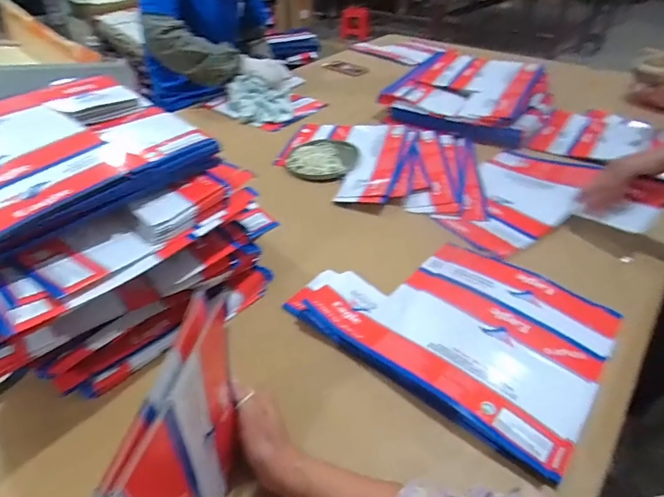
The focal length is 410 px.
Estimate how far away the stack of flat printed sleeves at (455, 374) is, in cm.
60.1
